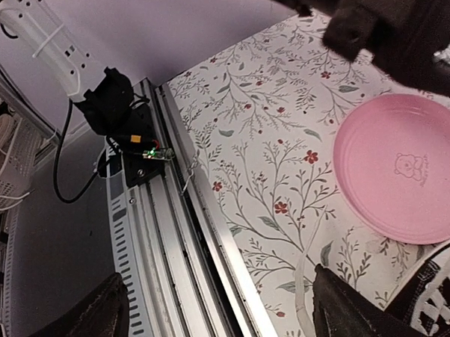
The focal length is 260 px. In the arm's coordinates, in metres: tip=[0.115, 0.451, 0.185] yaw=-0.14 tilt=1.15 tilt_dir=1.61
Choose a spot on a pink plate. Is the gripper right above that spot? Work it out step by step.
Pink plate: pixel (394, 157)
Going straight down, the gripper lands at: (286, 307)
Gap right in the picture ≈ 0.158 m
Gap up in the picture ≈ 0.137 m
Picture right, in the arm's axes = (cos(yaw), sin(yaw)) = (cos(-0.14), sin(-0.14)) = (0.990, -0.140)
Picture up, in the arm's axes = (-sin(yaw), cos(yaw)) = (0.140, 0.990)
Move = gap right × picture right + gap up × picture up = 0.158 × (0.990, -0.140) + 0.137 × (0.140, 0.990) = (0.176, 0.114) m
Goal = tip + move = (0.115, 0.451) + (0.176, 0.114) = (0.291, 0.565) m
Distance to move = √(0.176² + 0.114²) = 0.210 m
Lined up (within 0.02 m)? 0.210 ≥ 0.02, so no
